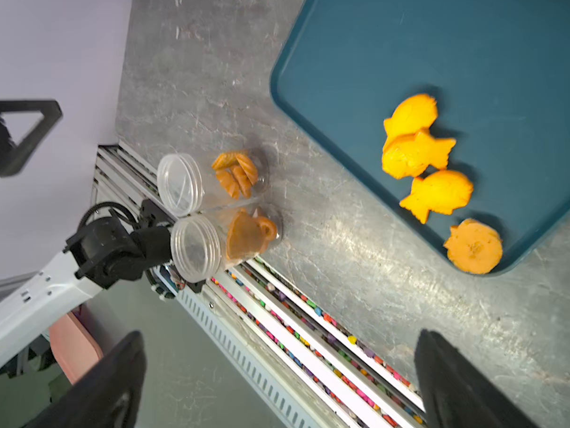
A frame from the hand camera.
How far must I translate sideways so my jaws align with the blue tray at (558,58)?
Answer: 8.3in right
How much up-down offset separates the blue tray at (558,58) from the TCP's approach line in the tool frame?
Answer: 2.0in up
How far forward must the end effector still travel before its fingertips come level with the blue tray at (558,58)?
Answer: roughly 7.5in
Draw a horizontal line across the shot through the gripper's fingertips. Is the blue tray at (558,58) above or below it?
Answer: above
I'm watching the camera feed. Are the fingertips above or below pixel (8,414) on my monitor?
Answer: above
